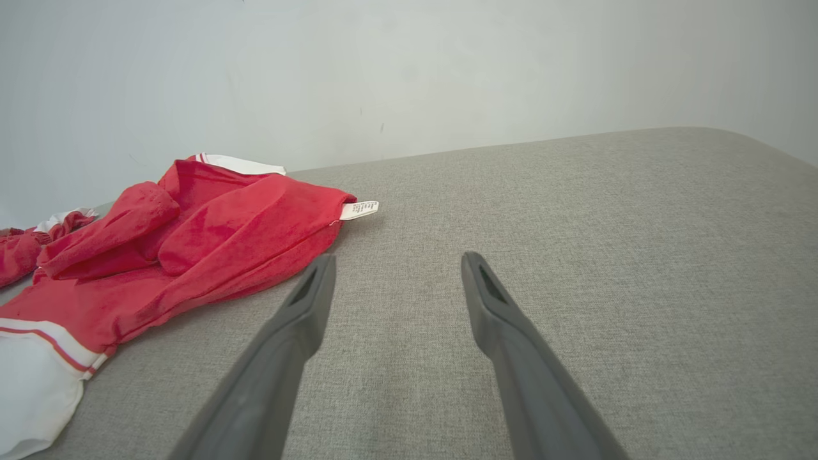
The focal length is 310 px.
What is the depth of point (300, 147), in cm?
63.4
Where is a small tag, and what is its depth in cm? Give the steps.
Location: (356, 209)
Endpoints: (342, 212), (378, 208)
Apparent size = √((378 − 342)² + (212 − 208)²) = 36 px
True size ≈ 3.1 cm
Distance from the camera = focal length × true size / apparent size = 310 × 3.1 / 36 = 26.7 cm
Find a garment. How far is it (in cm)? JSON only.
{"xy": [208, 234], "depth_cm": 24.7}
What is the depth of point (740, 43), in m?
0.445
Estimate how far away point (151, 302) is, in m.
0.207
